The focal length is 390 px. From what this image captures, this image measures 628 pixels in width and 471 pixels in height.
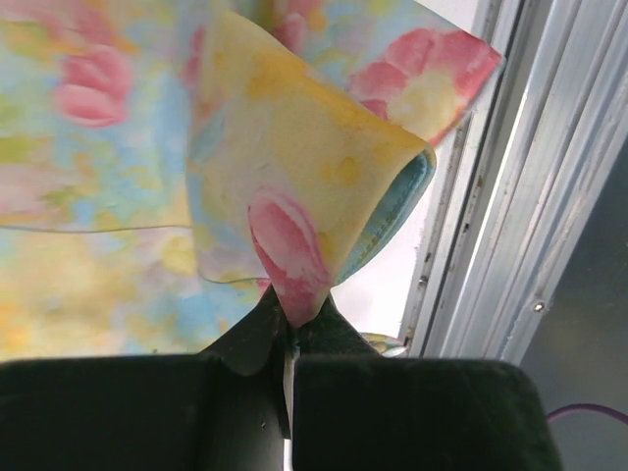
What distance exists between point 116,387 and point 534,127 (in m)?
0.262

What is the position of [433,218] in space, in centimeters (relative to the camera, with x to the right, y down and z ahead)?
(8.1, -1.6, 26.6)

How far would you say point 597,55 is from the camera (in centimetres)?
21.5

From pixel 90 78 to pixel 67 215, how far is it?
0.212 ft

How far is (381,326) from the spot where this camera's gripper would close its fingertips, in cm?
15.0

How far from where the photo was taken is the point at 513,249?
0.917ft

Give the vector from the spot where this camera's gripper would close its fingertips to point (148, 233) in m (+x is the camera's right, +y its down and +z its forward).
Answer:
(-0.079, -0.020, 0.044)

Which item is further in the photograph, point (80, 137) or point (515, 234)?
point (515, 234)

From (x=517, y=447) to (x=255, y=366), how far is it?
0.044m

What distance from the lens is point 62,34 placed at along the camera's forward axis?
0.472 feet

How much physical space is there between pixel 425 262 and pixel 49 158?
0.241 meters

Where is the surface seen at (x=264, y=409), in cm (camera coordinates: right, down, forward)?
(-0.7, 2.3, 5.2)

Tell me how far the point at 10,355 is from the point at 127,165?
0.401 feet

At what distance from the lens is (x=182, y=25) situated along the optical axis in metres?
0.150

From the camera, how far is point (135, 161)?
174mm

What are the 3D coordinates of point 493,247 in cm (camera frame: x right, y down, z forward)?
(12.8, 0.5, 27.7)

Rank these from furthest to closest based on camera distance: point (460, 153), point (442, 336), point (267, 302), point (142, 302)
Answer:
1. point (442, 336)
2. point (460, 153)
3. point (142, 302)
4. point (267, 302)

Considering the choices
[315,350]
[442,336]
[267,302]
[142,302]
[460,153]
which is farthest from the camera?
[442,336]

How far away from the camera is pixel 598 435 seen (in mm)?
441

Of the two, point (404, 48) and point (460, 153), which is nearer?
point (404, 48)

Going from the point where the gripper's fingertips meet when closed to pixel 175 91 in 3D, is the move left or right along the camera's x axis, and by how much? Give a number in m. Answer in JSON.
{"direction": "left", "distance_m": 0.055}

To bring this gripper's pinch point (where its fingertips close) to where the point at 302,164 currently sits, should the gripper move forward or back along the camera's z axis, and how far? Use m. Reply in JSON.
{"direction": "back", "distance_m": 0.049}

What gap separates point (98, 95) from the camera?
0.157 m

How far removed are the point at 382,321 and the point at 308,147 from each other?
205 mm

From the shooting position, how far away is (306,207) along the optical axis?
0.328ft

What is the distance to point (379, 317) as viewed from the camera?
0.908 ft

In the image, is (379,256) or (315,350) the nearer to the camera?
(315,350)
